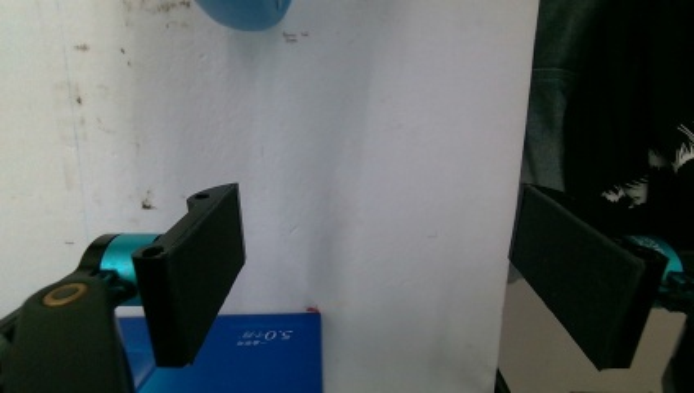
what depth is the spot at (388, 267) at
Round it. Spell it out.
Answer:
Twenty-six centimetres
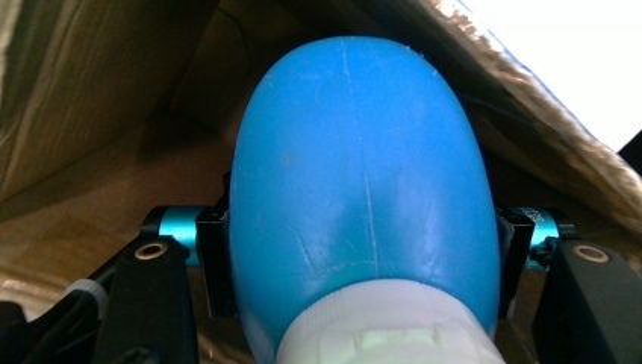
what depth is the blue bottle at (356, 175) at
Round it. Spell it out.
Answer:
Seven centimetres
